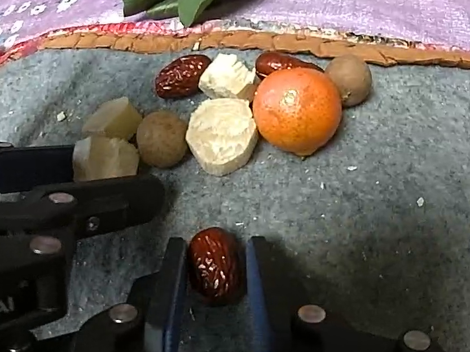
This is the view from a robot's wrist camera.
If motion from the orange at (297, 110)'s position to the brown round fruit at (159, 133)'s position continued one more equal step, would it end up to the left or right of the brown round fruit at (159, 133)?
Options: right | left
left
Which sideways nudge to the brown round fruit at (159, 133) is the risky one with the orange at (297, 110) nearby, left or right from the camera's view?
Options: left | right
right
